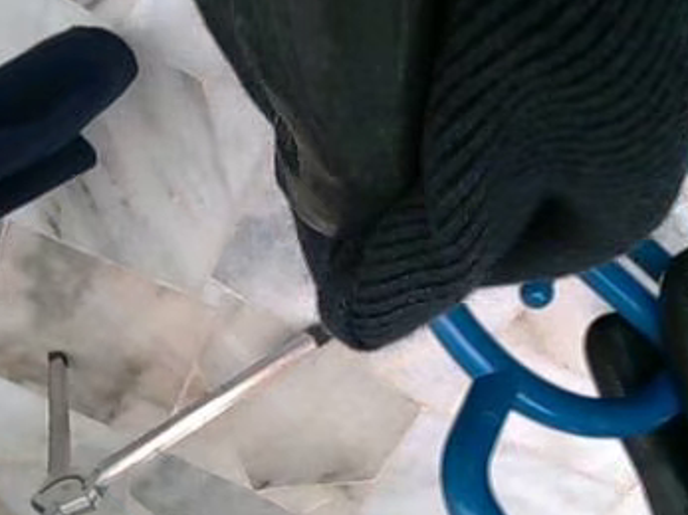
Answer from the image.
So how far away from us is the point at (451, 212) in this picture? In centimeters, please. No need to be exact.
7 cm

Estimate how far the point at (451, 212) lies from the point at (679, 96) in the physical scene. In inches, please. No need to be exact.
1 in

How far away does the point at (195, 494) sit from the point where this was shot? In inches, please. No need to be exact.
48 in

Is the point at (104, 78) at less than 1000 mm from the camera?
yep

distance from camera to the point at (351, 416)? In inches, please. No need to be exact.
42 in

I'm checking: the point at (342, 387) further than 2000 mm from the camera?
nope

